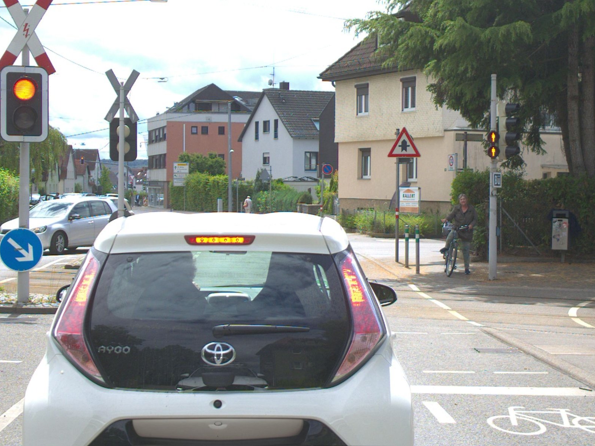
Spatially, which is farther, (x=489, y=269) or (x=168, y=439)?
(x=489, y=269)

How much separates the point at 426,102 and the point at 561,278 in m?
27.4

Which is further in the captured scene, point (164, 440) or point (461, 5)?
point (461, 5)

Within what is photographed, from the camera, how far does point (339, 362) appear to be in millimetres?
5084

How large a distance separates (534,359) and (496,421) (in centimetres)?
434

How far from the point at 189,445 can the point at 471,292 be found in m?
18.5

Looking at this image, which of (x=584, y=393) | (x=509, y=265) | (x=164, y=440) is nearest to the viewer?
(x=164, y=440)

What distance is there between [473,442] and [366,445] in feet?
11.5

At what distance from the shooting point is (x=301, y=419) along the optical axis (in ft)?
16.5

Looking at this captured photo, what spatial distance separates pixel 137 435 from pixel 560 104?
976 inches

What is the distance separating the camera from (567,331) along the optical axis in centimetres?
1710

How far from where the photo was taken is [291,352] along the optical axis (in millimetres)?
5030

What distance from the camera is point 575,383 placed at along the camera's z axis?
1151 centimetres

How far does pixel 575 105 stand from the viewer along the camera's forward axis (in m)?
31.6

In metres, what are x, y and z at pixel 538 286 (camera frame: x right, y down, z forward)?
(4.57, 1.20, 24.34)

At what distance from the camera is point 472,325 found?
17.5 m

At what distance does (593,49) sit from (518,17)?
4.10 meters

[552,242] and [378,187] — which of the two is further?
[378,187]

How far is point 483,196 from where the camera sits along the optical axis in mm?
29681

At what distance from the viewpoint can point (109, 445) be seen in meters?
5.04

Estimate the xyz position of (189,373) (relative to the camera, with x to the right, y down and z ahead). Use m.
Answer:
(-0.41, 0.57, 4.87)

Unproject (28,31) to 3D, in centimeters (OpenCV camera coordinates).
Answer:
(-365, -258, 1726)

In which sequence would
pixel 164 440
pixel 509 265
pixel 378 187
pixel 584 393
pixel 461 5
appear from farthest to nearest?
pixel 378 187 → pixel 509 265 → pixel 461 5 → pixel 584 393 → pixel 164 440
